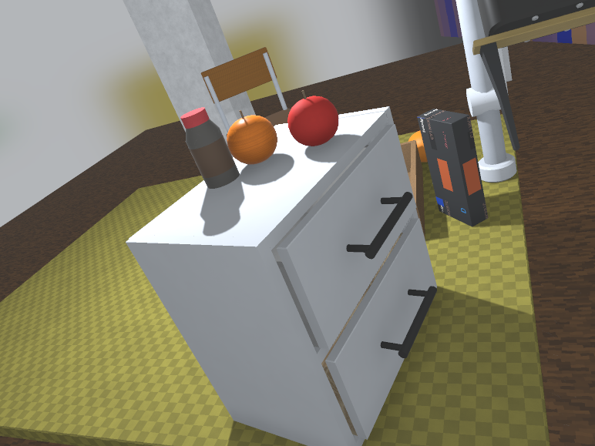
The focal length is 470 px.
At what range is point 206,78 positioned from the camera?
2.769 meters

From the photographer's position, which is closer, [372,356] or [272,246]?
[272,246]

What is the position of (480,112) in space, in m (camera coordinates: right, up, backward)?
(0.348, 0.210, -0.885)

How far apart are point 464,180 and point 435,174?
0.081 m

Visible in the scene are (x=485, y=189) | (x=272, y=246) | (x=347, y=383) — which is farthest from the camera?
(x=485, y=189)

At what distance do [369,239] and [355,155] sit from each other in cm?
9.8

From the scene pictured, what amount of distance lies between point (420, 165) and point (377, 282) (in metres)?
0.575

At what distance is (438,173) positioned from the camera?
854 mm

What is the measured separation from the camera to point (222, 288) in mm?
462

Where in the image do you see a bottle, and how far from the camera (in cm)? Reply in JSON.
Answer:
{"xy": [209, 149], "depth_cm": 53.8}

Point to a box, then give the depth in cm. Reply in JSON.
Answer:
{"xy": [453, 165], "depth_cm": 79.7}

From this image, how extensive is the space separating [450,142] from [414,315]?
30.9 centimetres

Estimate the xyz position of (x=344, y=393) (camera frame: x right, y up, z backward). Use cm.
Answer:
(5.0, -18.1, -49.7)

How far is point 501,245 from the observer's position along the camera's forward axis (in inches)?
30.13

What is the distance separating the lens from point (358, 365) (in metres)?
0.512

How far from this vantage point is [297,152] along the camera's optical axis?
1.882 feet

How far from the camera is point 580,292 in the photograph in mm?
1485

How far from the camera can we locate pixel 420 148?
1089 mm

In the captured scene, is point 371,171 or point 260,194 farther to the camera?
point 371,171
